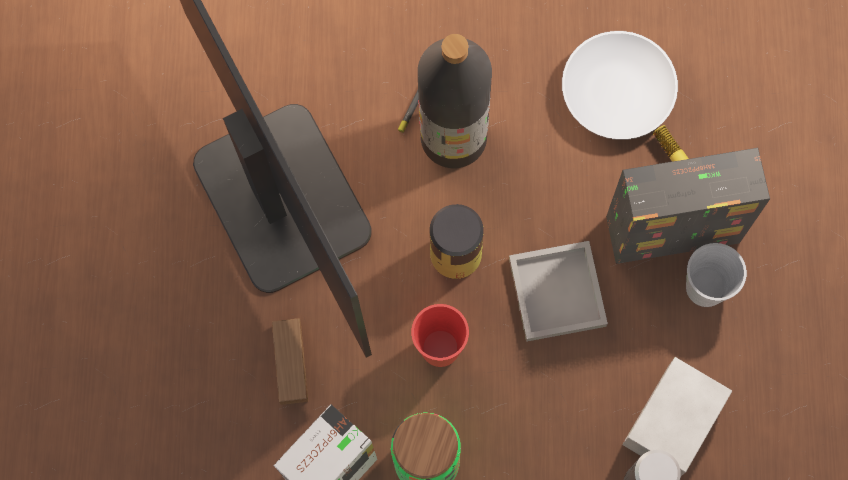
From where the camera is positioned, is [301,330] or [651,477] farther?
[301,330]

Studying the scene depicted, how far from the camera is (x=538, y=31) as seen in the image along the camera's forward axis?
6.875ft

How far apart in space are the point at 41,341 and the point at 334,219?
40.5cm

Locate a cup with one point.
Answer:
[440, 334]

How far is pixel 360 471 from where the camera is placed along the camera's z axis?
189.9 centimetres

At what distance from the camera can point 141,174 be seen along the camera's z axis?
6.725 ft

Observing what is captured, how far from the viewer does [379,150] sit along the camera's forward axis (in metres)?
2.05

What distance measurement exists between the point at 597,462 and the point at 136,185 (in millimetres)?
696

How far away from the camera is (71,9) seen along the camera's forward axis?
2.11 meters

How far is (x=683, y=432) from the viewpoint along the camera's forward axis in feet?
6.19

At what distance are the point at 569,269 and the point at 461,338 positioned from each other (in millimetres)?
178

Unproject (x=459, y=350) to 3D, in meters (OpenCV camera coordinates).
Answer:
(0.043, 0.133, 1.882)

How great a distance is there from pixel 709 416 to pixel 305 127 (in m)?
0.64

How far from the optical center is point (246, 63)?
2.09 metres

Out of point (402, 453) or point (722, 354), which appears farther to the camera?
point (722, 354)

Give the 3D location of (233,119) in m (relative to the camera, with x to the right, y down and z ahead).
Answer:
(-0.216, -0.137, 1.771)

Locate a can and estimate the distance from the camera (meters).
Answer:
[456, 241], 1.893 meters

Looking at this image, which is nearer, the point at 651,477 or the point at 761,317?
the point at 651,477

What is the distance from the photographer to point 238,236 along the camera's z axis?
2015mm
